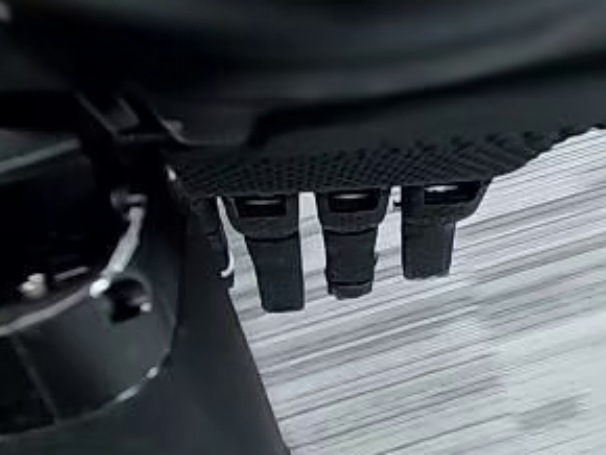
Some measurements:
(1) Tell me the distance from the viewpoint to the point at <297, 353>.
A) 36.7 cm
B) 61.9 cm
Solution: B) 61.9 cm
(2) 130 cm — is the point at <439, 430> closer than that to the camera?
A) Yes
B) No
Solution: A) Yes
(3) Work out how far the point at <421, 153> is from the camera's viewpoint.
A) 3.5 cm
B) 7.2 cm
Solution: B) 7.2 cm
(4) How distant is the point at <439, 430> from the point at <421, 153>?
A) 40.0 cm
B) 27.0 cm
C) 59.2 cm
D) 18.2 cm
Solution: C) 59.2 cm
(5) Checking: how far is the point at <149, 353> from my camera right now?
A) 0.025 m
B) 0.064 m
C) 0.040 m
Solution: B) 0.064 m
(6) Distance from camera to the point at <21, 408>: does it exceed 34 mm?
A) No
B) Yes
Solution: B) Yes
